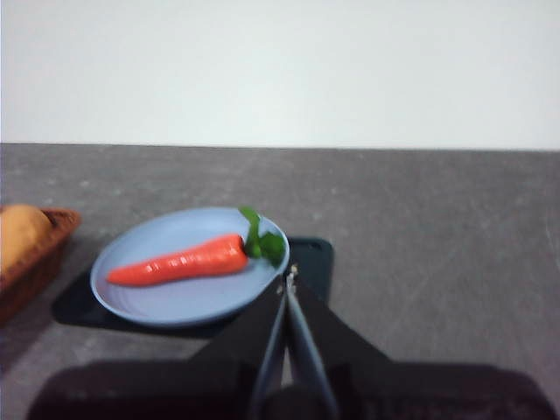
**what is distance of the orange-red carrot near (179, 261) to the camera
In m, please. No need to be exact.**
0.40

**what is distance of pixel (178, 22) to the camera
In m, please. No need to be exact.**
0.72

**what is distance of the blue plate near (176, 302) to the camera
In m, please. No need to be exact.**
0.38

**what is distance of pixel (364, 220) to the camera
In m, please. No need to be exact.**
0.52

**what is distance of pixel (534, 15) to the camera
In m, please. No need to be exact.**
0.61

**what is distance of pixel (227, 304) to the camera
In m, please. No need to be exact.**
0.38

